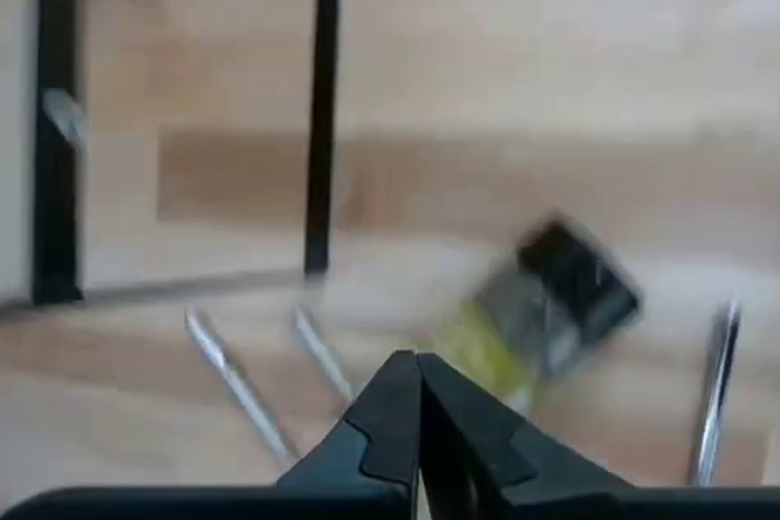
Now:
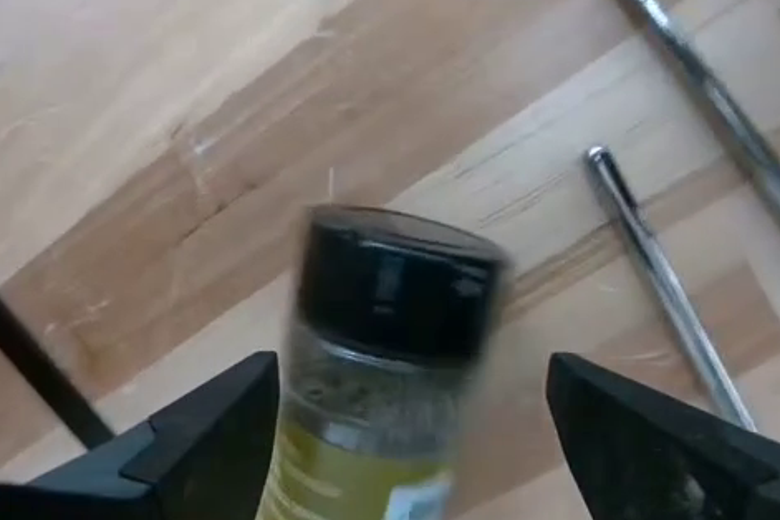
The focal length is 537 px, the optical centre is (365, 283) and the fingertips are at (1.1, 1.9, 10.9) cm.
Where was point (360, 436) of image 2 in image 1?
[513, 328]
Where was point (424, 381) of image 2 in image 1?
[564, 321]
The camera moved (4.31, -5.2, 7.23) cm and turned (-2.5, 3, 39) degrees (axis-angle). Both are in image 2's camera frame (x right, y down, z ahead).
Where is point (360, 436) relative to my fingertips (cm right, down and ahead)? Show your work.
In image 1: (513, 328)
Lens distortion: small
With the camera's turn undone = (513, 328) rotated by (2.5, -3, -39) degrees = (473, 213)
Parallax in y = 213 - 436 = -223 px
Pixels from centre = 213 - 283 = -70 px
Depth = (focal length * move down - pixels from centre * move ahead) / parallax = (537 * (-5.2) - (-70) * 7.23) / (-223) = (-2792.4 - (-506.1)) / (-223) = -2286.3 / (-223) = 10.3 cm
Right of the camera = (x - centre x) * depth / focal length = (360 - 365) * 10.3 / 537 = -0.1 cm
Down from the camera = (y - centre y) * depth / focal length = (436 - 283) * 10.3 / 537 = 2.9 cm
Offset = (right, down, depth) - fingertips = (-0.1, 2.9, 10.3) - (1.1, 1.9, 10.9) = (-1.2, 1.0, -0.6) cm
Would closing now pinch that exact spot? yes
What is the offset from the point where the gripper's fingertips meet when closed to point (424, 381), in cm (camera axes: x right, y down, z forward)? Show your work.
In image 1: (564, 321)
Lens distortion: small
With the camera's turn undone = (564, 321) rotated by (2.5, -3, -39) degrees = (508, 176)
Parallax in y = 176 - 381 = -205 px
Pixels from centre = 176 - 283 = -107 px
Depth = (focal length * move down - pixels from centre * move ahead) / parallax = (537 * (-5.2) - (-107) * 7.23) / (-205) = (-2792.4 - (-773.61)) / (-205) = -2018.79 / (-205) = 9.8 cm
Right of the camera = (x - centre x) * depth / focal length = (424 - 365) * 9.8 / 537 = 1.1 cm
Down from the camera = (y - centre y) * depth / focal length = (381 - 283) * 9.8 / 537 = 1.8 cm
Offset = (right, down, depth) - fingertips = (1.1, 1.8, 9.8) - (1.1, 1.9, 10.9) = (0.0, -0.1, -1.1) cm
Would closing now pinch that exact spot? yes
